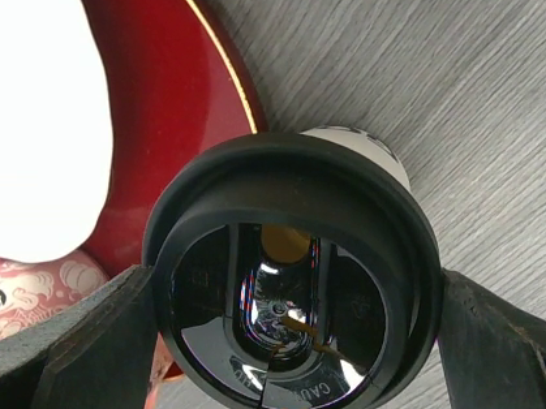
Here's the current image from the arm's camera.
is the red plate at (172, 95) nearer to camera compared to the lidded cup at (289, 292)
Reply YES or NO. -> NO
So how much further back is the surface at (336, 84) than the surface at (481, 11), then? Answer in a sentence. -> It's 38 millimeters farther away.
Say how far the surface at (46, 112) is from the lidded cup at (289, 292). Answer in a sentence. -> They're about 228 millimeters apart.
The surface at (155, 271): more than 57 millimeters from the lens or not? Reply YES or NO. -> YES
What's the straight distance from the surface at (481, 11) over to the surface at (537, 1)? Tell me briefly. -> 20 millimeters or so.
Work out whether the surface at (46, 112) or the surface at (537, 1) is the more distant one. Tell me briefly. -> Probably the surface at (46, 112).
